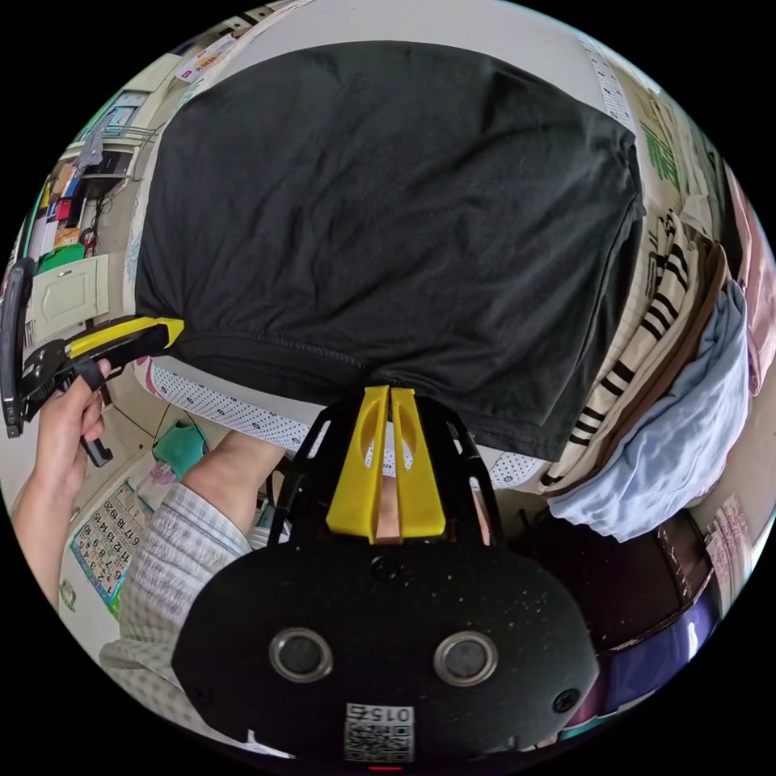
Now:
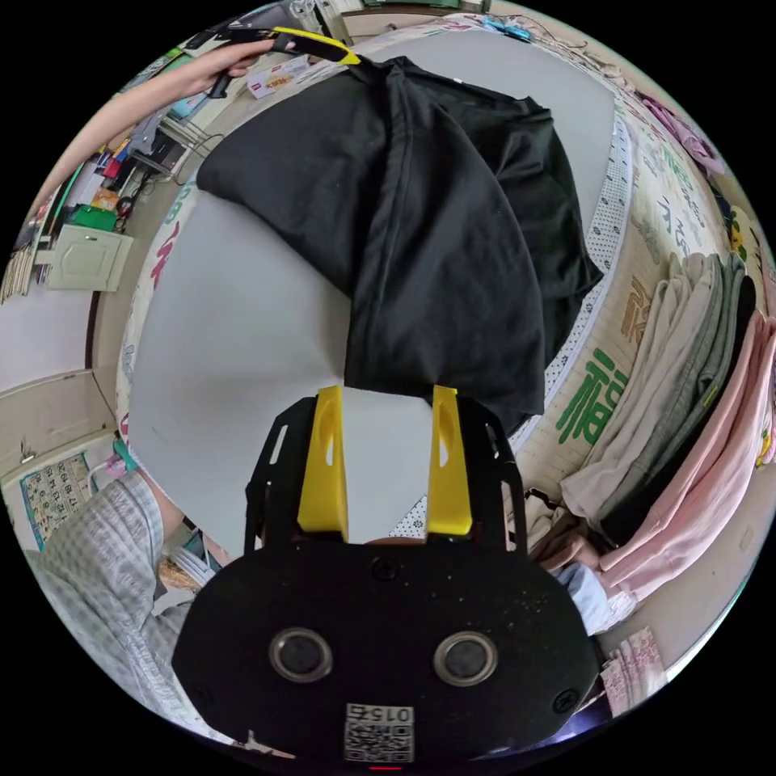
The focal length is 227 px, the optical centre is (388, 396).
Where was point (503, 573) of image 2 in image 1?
on the gripper
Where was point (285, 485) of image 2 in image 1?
on the gripper
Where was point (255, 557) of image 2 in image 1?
on the gripper
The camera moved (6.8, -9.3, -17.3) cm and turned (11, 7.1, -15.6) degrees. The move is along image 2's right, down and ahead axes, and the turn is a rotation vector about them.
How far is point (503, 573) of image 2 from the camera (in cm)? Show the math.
In image 1: it moves with the camera, so can't triangulate
Depth: about 4.1 cm
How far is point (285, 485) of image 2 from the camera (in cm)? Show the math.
In image 1: it moves with the camera, so can't triangulate
Depth: about 7.0 cm
